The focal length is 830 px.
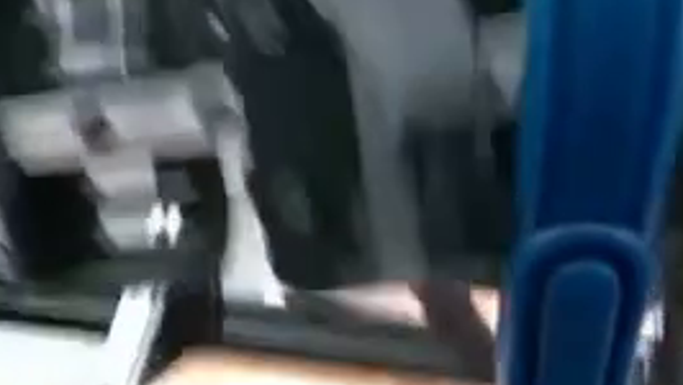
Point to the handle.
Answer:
[596, 62]

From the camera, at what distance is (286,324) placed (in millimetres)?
631

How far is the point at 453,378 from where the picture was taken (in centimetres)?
56.6

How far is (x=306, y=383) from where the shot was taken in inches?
22.49

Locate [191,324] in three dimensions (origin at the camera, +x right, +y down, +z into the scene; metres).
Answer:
(-0.109, 0.098, 0.618)

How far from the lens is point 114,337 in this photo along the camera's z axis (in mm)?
558

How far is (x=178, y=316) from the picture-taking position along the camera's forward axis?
2.014 ft

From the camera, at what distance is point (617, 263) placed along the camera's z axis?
56 millimetres

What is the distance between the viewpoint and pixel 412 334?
61.1 cm

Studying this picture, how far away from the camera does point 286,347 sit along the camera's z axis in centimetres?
60.7

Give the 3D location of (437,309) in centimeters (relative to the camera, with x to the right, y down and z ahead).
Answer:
(6.7, 8.1, 57.0)
